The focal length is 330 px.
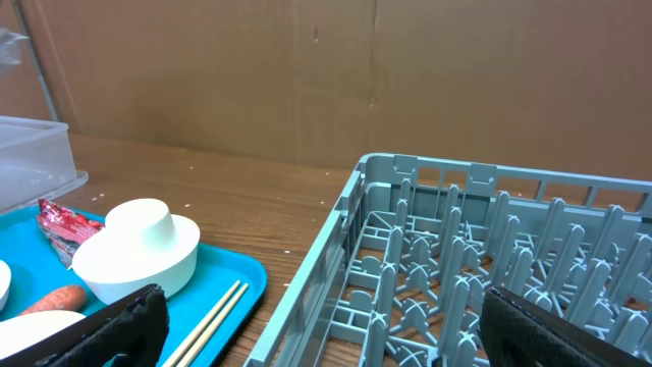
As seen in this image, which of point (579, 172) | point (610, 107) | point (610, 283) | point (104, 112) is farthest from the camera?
point (104, 112)

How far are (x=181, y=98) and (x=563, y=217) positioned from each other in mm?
699

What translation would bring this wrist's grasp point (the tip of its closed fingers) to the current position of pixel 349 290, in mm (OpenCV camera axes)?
(29, 81, 259)

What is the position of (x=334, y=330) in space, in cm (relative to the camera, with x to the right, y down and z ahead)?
(1.1, 13.4, 29.8)

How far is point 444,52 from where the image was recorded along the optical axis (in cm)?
51.2

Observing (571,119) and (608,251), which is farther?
(571,119)

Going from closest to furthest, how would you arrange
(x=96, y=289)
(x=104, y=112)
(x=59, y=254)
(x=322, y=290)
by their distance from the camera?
1. (x=322, y=290)
2. (x=96, y=289)
3. (x=59, y=254)
4. (x=104, y=112)

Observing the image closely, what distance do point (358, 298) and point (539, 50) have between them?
43.8cm

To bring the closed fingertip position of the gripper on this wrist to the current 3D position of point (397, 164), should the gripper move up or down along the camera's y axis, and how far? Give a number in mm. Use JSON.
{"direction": "up", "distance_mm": 58}

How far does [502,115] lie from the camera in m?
0.523

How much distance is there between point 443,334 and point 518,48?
1.421ft

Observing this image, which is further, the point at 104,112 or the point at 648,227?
the point at 104,112

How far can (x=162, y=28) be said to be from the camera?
65.1cm

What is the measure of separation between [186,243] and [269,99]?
0.372 metres

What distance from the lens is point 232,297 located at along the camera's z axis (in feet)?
1.129

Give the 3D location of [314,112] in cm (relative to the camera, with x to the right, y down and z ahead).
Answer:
(-1.6, -13.1, 62.2)

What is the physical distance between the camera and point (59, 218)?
0.417m

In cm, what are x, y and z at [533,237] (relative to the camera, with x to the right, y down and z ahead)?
(24.6, 6.4, 38.4)

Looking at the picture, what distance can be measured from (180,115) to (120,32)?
20.5cm

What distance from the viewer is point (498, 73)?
1.642ft

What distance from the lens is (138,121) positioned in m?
0.772

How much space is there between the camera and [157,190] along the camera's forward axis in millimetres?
571

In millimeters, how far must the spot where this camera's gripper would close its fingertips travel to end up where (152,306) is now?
46

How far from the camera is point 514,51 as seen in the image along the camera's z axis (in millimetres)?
482

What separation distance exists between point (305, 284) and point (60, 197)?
53.4cm

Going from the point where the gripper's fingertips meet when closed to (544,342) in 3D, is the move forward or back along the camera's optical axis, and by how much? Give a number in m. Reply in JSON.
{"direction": "back", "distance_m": 0.026}
